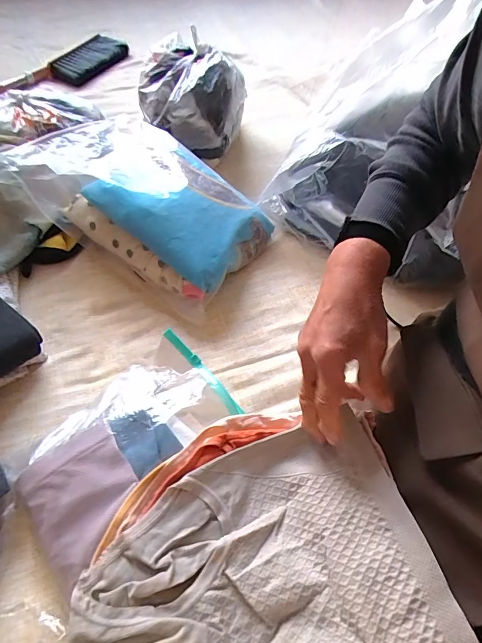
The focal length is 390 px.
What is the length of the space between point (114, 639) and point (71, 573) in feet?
0.247

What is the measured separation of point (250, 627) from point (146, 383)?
247mm

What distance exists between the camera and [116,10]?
903 millimetres

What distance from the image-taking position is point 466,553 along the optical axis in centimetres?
30.4

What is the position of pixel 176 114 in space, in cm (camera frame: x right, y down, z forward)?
(-11.0, -35.5, 65.2)

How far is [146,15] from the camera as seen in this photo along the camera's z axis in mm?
1041

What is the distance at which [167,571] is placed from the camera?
31.2 centimetres

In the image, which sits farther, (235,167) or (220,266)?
(235,167)

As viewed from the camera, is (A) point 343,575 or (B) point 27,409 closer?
(A) point 343,575

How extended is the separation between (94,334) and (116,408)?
142 mm

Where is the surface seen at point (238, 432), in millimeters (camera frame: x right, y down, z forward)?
(-3, 115, 406)

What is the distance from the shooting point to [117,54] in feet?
2.978

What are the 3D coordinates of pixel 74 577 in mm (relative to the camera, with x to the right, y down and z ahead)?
(-139, 214, 333)

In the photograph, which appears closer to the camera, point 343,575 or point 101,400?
point 343,575

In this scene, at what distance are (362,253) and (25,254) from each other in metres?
0.476

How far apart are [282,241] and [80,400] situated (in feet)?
1.270

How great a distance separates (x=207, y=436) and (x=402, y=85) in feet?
2.018

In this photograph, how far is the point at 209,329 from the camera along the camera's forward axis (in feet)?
1.720

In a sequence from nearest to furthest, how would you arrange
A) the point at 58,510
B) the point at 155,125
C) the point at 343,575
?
1. the point at 343,575
2. the point at 58,510
3. the point at 155,125

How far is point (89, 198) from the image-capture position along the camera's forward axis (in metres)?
0.555

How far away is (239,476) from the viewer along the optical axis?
14.79 inches

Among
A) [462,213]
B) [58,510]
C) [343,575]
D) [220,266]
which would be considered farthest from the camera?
[220,266]

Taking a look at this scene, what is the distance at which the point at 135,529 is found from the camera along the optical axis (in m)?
0.325
